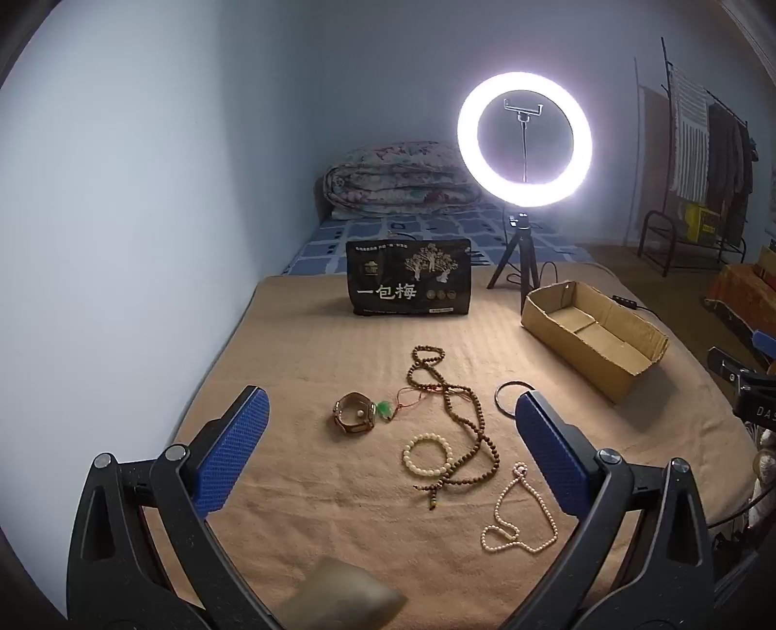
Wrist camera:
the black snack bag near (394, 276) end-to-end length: 9.2 inches.
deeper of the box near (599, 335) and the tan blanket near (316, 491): The box.
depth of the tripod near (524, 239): 21.2 inches.
